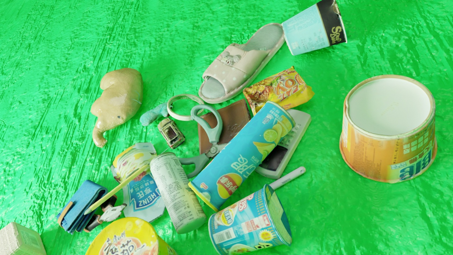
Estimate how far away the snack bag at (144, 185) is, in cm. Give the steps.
Endpoints: (137, 142), (150, 222)
Physical size ≈ 16.7 cm
Size in the image = √((150 - 137)² + (222 - 142)²) = 81 px
Focal length ≈ 320 px
Depth = focal length × physical size / size in the image = 320 × 16.7 / 81 = 66.0 cm
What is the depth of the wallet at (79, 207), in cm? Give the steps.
Endpoints: (98, 184), (64, 230)
Physical size ≈ 11.8 cm
Size in the image = √((98 - 64)² + (230 - 184)²) = 57 px
Depth = focal length × physical size / size in the image = 320 × 11.8 / 57 = 66.2 cm
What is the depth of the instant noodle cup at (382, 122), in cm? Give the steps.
Endpoints: (389, 74), (389, 183)
Physical size ≈ 17.2 cm
Size in the image = 183 - 74 = 109 px
Depth = focal length × physical size / size in the image = 320 × 17.2 / 109 = 50.5 cm
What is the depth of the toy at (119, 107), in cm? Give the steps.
Endpoints: (130, 68), (101, 147)
Physical size ≈ 21.7 cm
Size in the image = √((130 - 101)² + (147 - 68)²) = 84 px
Depth = focal length × physical size / size in the image = 320 × 21.7 / 84 = 82.7 cm
